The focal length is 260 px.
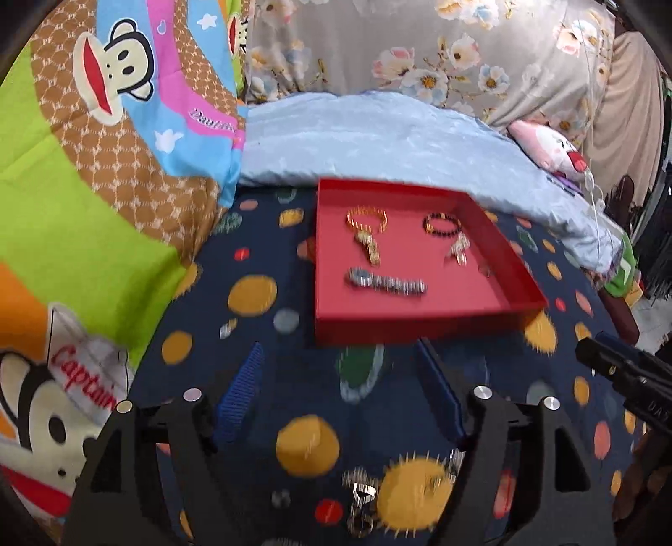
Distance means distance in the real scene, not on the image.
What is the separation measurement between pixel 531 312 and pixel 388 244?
0.638ft

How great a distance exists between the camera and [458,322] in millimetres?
201

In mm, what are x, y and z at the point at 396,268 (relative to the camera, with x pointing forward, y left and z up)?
(298, -70, 5)

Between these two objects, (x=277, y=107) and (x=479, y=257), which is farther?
(x=277, y=107)

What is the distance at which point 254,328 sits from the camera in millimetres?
227

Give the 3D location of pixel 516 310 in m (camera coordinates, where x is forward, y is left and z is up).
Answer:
(0.199, -0.170, -0.035)

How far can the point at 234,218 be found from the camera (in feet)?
1.169

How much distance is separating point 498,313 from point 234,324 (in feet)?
0.804

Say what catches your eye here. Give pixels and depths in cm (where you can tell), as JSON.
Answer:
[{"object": "pink plush toy", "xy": [551, 145]}, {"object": "dark bead bracelet", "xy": [440, 222]}, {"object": "pearl bracelet", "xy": [458, 249]}, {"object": "red tray", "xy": [424, 320], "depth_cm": 19.4}, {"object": "silver watch", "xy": [387, 282], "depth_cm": 26.8}, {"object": "small ring", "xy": [484, 269]}]

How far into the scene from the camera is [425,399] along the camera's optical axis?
0.188 meters

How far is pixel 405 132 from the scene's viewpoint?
65.4 centimetres

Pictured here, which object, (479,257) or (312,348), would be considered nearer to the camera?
(312,348)

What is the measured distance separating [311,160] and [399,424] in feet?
1.348

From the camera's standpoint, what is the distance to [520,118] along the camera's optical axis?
835 millimetres

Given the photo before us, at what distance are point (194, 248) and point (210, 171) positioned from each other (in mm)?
119

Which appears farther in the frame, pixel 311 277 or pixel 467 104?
pixel 467 104

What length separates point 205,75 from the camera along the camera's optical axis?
0.429 metres

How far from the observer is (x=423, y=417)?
177mm
